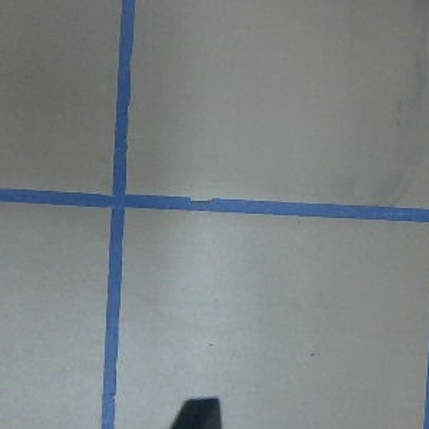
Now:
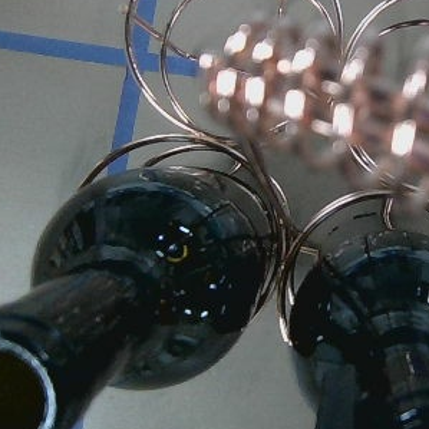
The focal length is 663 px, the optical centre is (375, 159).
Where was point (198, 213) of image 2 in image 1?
out of view
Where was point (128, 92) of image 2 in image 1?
out of view
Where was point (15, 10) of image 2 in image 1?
out of view
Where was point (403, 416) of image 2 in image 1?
moved
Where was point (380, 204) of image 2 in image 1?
out of view
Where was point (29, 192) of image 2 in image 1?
[393, 4]
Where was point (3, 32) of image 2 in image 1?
out of view
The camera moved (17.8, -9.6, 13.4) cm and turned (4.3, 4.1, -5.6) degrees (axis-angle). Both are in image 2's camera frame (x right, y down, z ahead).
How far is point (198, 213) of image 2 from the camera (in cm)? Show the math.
Match in image 1: out of view, so can't triangulate
Estimated depth ≈ 20.8 cm
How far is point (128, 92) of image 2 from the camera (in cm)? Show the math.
Match in image 1: out of view, so can't triangulate
Estimated depth ≈ 37.1 cm
